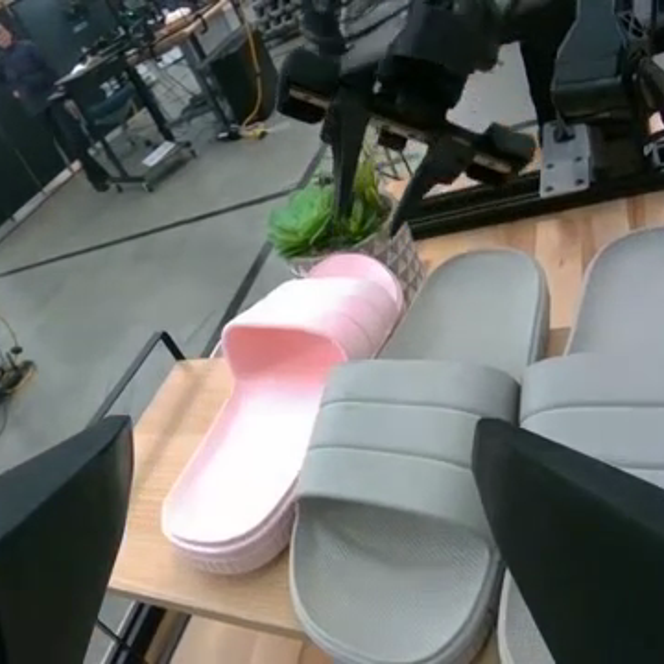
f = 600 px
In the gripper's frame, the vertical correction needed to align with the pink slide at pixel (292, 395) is 127 millimeters down.
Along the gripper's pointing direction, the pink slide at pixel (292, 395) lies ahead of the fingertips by 286 millimeters.
